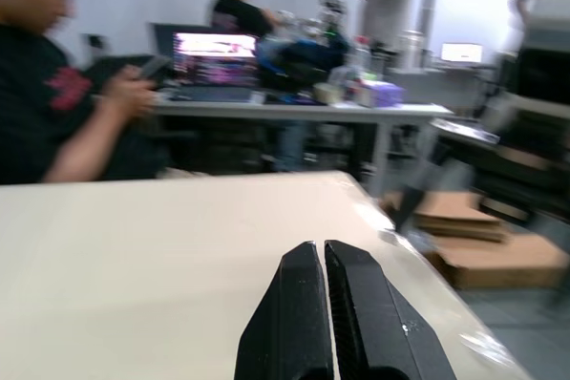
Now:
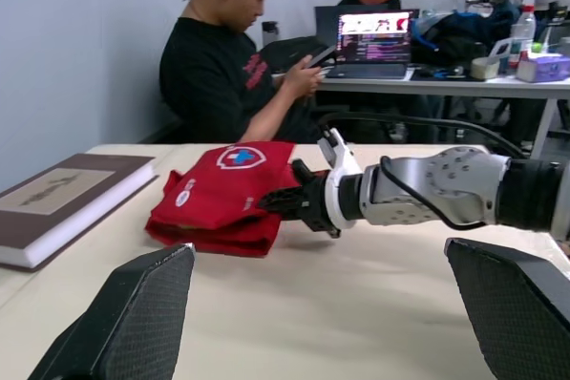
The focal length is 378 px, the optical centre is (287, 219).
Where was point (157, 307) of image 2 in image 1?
on the gripper
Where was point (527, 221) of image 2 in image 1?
moved
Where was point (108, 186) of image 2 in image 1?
out of view
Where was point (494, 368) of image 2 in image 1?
on the gripper
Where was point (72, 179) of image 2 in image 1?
out of view
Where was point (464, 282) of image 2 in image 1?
on the gripper
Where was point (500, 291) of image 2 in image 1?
on the gripper
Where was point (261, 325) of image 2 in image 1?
out of view
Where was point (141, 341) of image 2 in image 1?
on the gripper
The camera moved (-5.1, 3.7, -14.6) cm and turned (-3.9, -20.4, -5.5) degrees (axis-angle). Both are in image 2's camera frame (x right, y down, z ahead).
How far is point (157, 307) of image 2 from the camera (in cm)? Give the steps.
In image 1: it moves with the camera, so can't triangulate
Depth by eye ≈ 7.7 cm
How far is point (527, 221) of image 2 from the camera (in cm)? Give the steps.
In image 1: it moved, so can't triangulate
Depth by eye ≈ 29.0 cm
